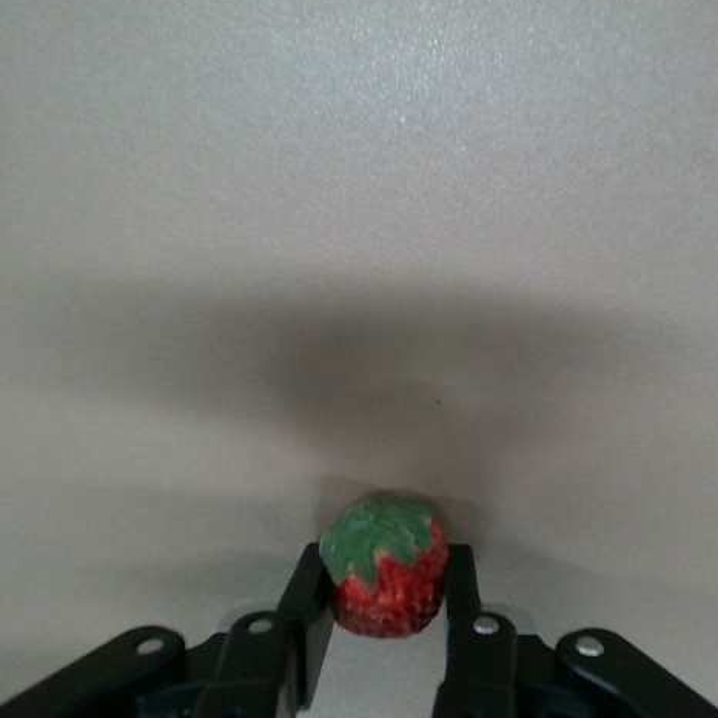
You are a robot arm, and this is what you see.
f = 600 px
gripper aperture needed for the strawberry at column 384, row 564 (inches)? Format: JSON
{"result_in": 1.1}
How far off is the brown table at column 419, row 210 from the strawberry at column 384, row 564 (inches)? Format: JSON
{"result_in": 3.2}
